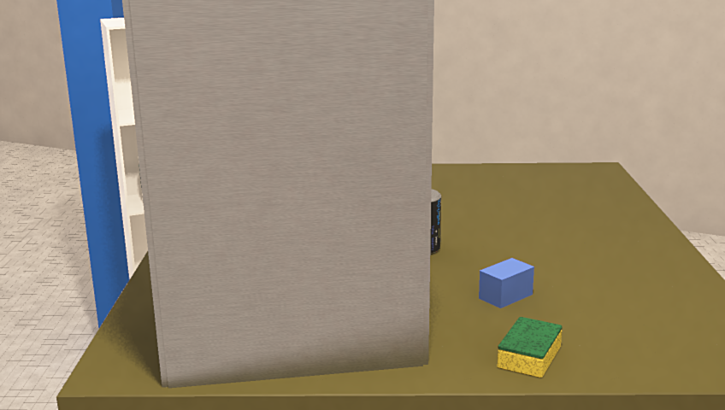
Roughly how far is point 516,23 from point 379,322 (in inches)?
129.55

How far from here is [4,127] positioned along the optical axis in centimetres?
586.2

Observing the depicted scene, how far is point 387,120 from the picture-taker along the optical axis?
1.105 meters

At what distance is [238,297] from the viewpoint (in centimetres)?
115.7

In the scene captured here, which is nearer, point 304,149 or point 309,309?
point 304,149

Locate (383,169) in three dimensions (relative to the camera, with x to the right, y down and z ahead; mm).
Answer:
(27, -46, 1127)

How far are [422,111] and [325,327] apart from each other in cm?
32.4

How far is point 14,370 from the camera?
3059 mm

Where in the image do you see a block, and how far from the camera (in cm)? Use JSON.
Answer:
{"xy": [506, 283], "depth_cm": 139.4}

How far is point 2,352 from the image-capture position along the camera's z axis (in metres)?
3.180

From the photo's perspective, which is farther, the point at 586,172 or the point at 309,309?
the point at 586,172

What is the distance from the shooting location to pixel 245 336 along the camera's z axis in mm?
1178

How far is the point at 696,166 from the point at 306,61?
11.332 ft

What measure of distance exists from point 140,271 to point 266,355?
45.8 centimetres

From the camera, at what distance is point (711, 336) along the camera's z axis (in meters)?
1.305

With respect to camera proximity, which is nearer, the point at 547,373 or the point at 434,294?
the point at 547,373

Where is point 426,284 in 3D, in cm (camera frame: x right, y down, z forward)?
(8.7, 11.0, 119.6)

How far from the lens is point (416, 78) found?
3.584 feet
